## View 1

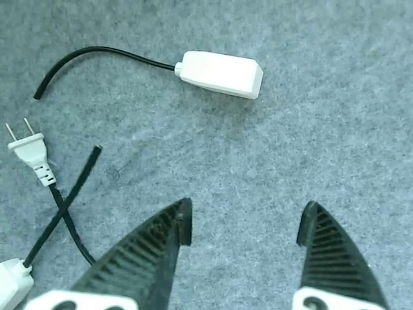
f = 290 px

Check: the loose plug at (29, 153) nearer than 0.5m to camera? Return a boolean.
True
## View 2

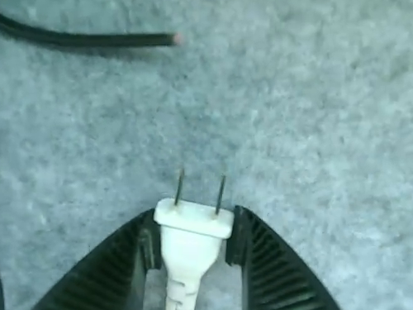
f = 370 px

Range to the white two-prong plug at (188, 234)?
~0.110m
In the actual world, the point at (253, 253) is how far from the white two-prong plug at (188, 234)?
~0.020m
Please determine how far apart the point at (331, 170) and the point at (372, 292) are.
~0.047m
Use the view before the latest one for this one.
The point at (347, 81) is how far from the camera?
~0.202m
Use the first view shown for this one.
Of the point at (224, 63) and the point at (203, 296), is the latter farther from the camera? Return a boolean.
True
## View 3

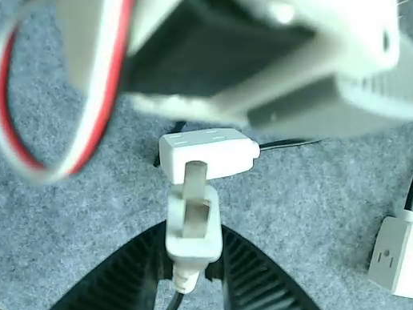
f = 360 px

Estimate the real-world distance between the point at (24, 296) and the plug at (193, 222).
~0.179m
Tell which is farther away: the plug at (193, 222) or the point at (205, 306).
The point at (205, 306)
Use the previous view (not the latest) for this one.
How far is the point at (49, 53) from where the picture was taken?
~0.112m
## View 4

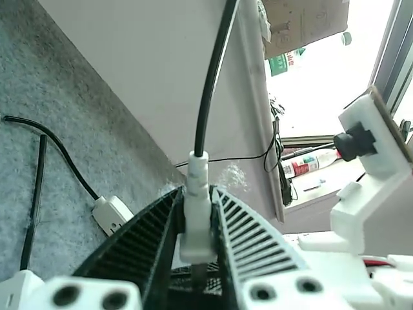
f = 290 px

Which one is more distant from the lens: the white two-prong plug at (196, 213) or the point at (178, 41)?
The point at (178, 41)
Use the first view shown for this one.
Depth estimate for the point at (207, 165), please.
~0.215m
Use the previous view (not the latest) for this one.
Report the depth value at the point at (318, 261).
~0.262m
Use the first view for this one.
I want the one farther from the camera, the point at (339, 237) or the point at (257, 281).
The point at (257, 281)
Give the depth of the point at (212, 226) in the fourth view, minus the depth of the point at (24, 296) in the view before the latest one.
-0.109m
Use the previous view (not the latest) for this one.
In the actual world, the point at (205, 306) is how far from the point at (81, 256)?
~0.092m
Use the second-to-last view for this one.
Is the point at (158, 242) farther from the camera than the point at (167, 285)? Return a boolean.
False
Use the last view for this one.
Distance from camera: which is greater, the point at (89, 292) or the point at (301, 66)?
The point at (301, 66)
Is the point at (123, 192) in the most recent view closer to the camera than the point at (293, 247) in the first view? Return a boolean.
False
